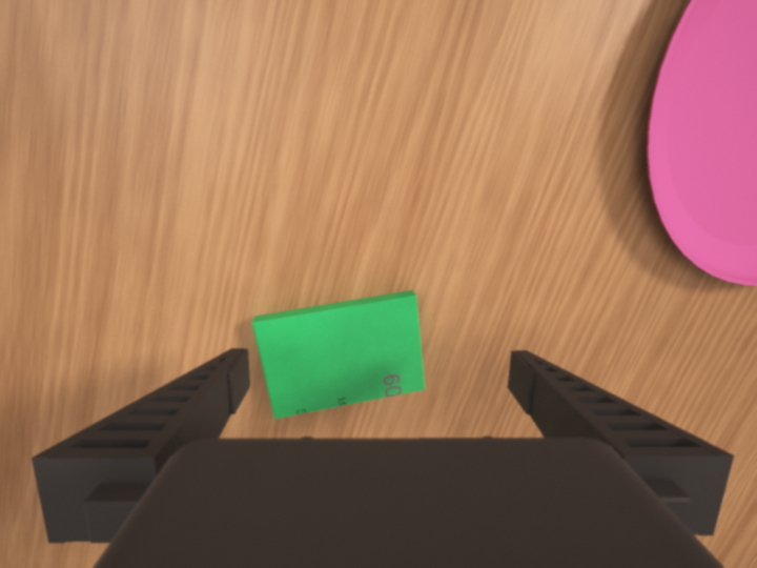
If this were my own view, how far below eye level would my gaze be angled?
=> 70°
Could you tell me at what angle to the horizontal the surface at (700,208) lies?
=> 0°
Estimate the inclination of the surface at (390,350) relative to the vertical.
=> 90°
